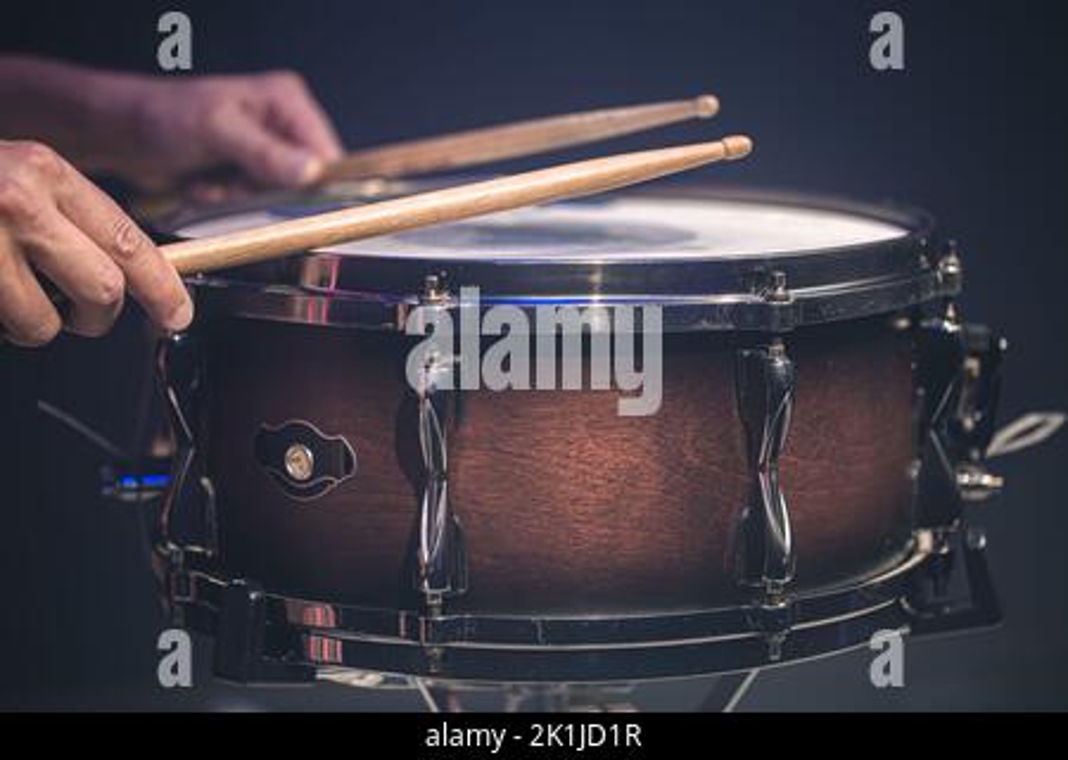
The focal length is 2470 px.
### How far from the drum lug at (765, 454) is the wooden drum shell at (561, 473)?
0.099 m

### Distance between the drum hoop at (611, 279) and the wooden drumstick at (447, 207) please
0.090 m

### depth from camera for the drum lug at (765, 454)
1.188 m

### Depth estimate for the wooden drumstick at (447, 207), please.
1.190 m

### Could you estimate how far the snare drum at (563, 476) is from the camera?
1.177 m

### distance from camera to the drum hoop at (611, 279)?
1.163 m

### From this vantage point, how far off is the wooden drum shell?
1.177 m

